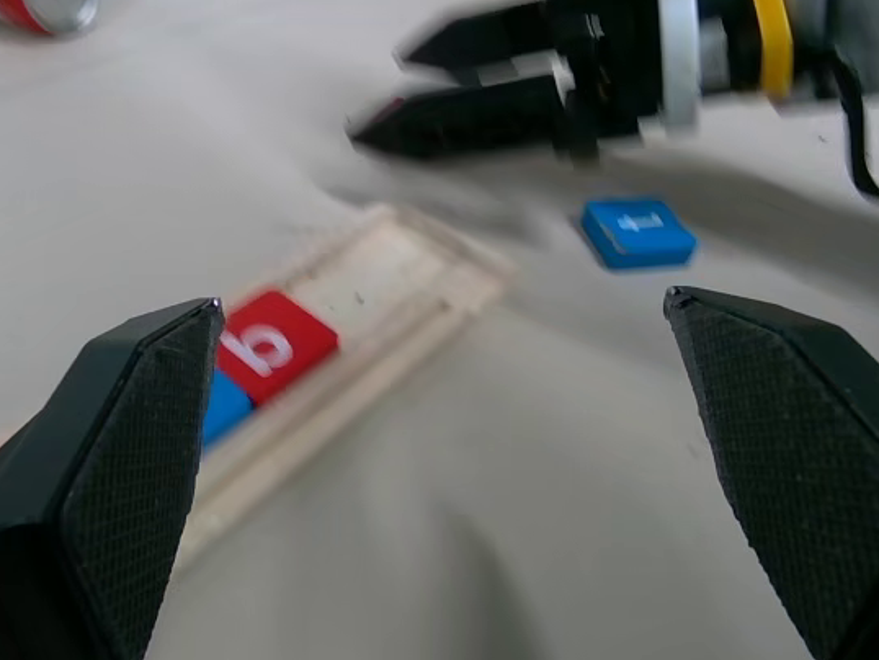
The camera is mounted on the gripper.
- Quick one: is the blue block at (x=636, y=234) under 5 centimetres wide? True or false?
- true
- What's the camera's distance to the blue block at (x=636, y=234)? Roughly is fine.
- The blue block at (x=636, y=234) sits about 22 centimetres away.
